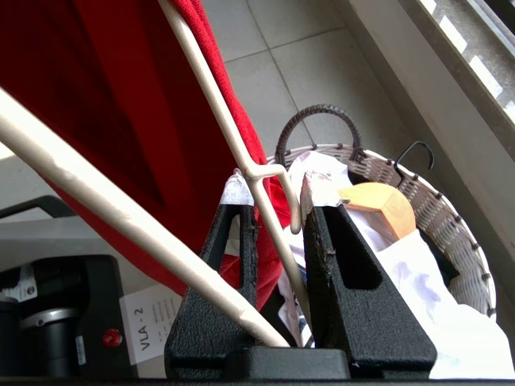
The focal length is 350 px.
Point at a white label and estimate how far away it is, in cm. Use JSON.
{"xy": [151, 304], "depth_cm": 54.2}
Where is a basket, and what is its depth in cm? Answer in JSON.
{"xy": [442, 224], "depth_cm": 49.2}
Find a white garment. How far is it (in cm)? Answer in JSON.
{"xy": [468, 338], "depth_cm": 39.1}
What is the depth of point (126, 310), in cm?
54.3
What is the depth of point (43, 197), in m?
0.673
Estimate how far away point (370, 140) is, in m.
0.942
